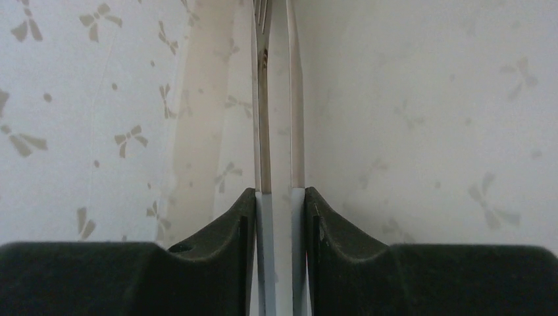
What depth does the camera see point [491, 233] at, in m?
approximately 0.117 m
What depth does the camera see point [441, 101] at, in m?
approximately 0.126 m
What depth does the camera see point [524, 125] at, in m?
approximately 0.110 m
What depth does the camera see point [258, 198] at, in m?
approximately 0.136 m
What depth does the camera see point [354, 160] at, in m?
approximately 0.148 m
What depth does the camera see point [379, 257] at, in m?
approximately 0.039 m
